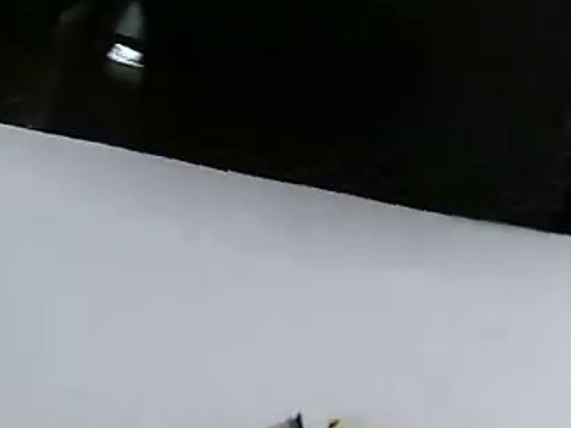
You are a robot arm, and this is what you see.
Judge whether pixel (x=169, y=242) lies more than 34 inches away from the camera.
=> no
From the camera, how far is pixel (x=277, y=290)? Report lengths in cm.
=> Maybe 37.8 centimeters.
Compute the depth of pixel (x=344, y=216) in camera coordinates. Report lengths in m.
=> I'd say 0.410 meters.
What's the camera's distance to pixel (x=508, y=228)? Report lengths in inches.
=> It's roughly 16.4 inches from the lens.
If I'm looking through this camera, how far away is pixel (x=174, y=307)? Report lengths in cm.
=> It's about 36.2 centimeters away.
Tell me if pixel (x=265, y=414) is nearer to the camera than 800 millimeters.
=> yes
